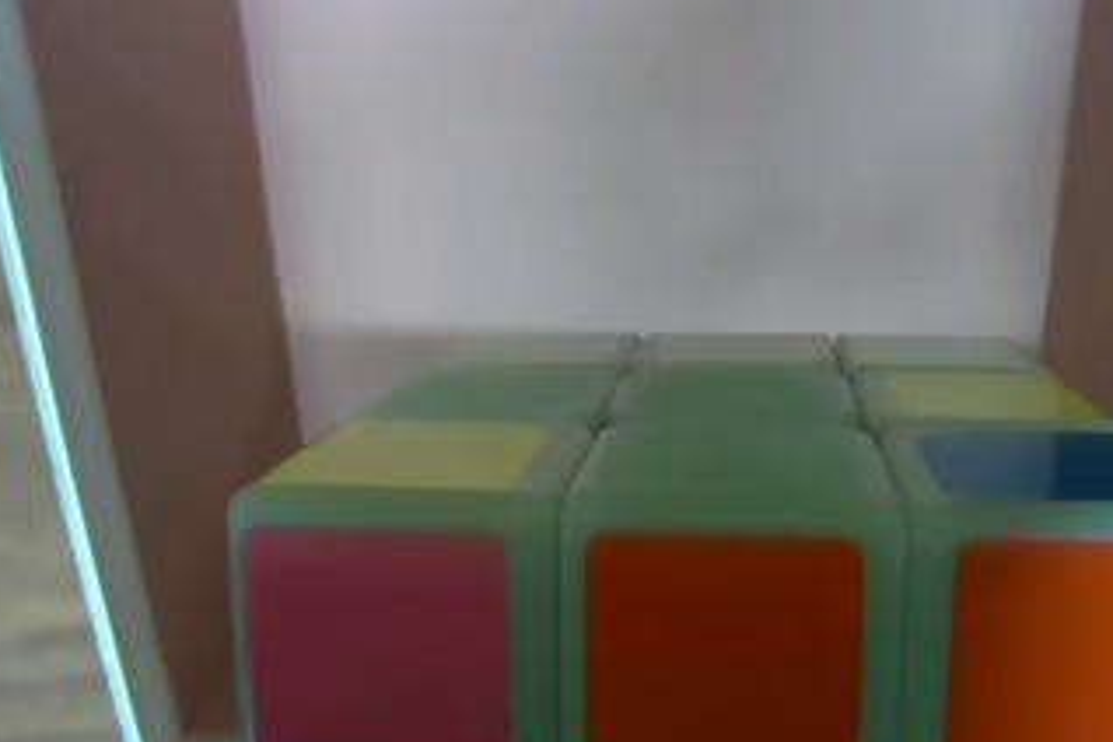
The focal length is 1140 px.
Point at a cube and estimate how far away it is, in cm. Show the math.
Location: (733, 523)
Endpoints: (563, 617), (896, 624)
Apparent span = sqrt((896 - 563)^2 + (624 - 617)^2) = 333 px
True span ≈ 1.8 cm
Depth = focal length * true span / apparent span = 1140 * 1.8 / 333 = 6.2 cm
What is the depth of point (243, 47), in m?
0.254
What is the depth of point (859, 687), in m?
0.062
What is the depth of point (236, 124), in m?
0.252
